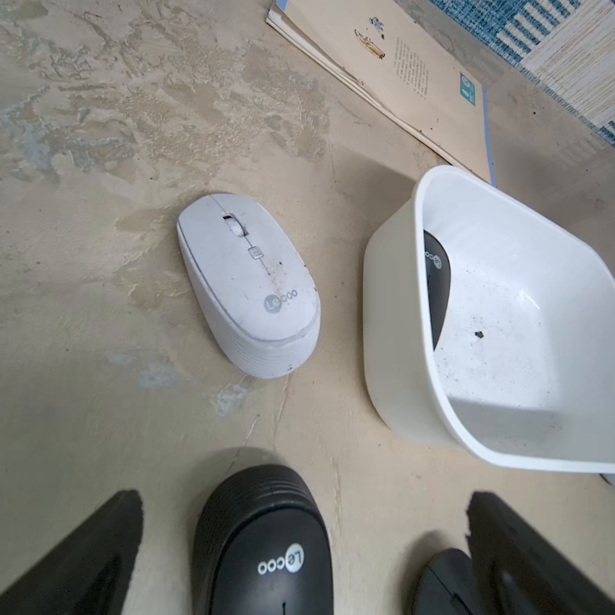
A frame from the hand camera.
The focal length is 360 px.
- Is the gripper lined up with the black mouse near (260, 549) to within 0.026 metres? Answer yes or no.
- No
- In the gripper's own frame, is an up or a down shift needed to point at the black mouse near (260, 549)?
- Down
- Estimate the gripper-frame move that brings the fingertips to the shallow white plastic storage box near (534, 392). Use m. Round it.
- 0.20 metres right, 0.11 metres down, 0.18 metres forward
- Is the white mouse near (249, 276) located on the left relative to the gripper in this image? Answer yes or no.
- Yes
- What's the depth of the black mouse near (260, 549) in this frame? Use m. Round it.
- 0.14 metres
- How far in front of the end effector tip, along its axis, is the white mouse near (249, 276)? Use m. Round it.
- 0.10 metres
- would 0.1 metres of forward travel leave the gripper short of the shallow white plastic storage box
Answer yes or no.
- Yes
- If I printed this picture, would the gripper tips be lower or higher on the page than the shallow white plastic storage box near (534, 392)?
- Lower
